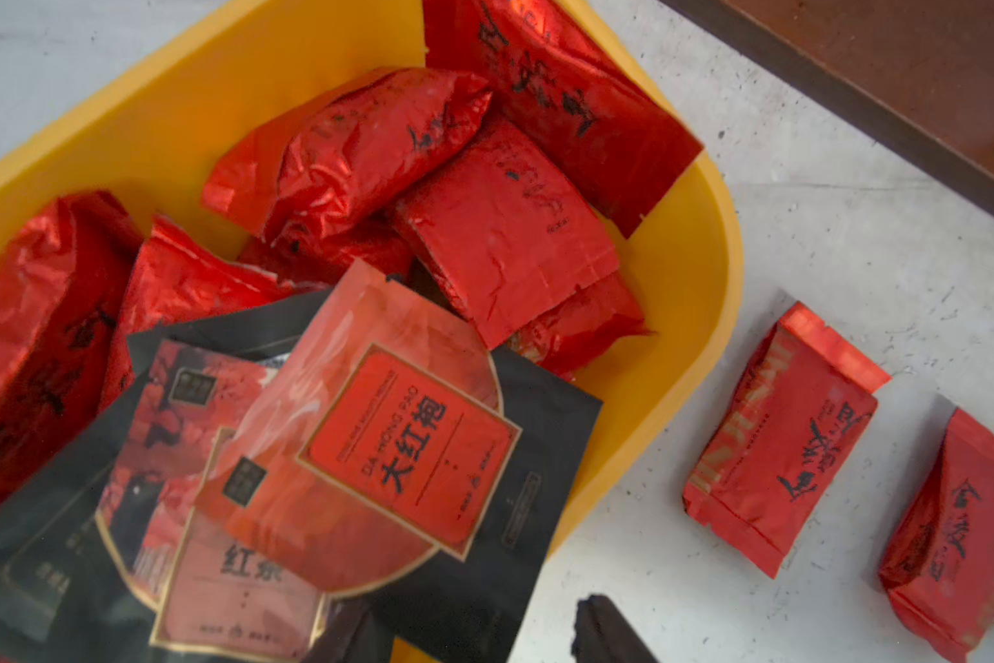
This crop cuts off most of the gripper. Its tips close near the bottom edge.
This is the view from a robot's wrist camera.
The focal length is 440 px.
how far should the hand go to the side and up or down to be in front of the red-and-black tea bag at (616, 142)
Just 4.7 centimeters to the right and 8.7 centimeters up.
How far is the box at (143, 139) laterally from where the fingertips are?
Probably 9.3 centimeters to the left.
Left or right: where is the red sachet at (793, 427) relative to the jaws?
For the red sachet at (793, 427), it's right.
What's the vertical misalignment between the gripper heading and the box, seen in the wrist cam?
8.8 centimeters up in the tool frame.
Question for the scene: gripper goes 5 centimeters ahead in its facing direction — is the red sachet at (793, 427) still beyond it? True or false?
True.
